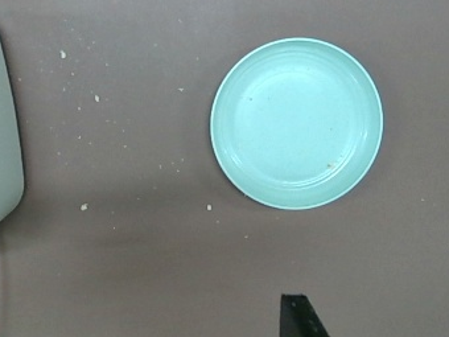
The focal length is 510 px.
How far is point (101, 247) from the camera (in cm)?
62.1
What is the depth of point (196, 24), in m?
0.597
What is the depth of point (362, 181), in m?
0.610
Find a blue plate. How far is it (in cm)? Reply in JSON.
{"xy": [297, 118], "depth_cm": 59.7}
